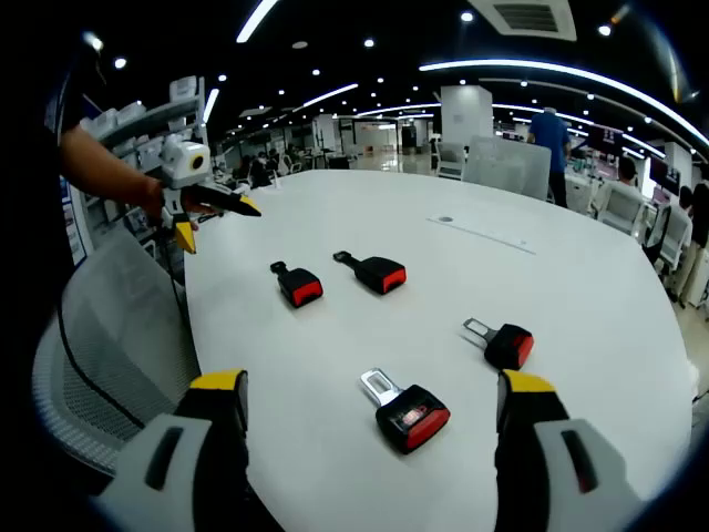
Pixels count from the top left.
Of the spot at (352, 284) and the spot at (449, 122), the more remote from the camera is the spot at (449, 122).
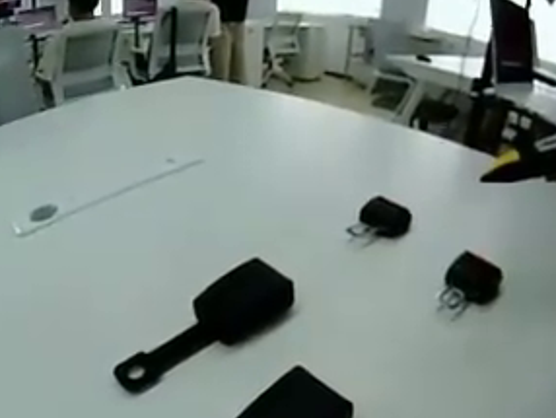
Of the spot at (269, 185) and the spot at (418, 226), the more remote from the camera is the spot at (269, 185).
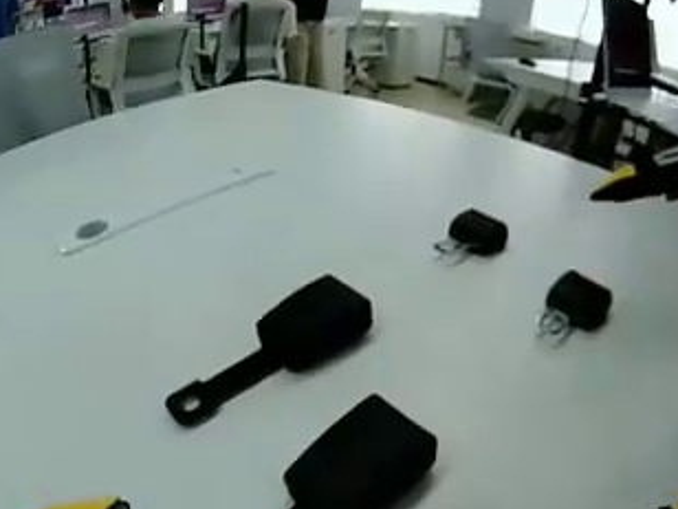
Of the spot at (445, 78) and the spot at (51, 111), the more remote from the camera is the spot at (445, 78).
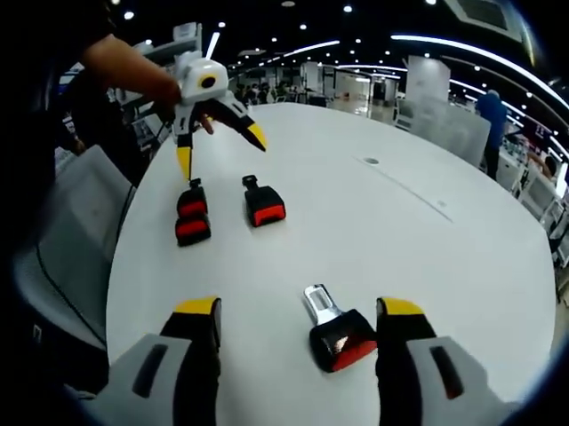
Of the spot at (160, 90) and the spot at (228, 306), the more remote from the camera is the spot at (160, 90).
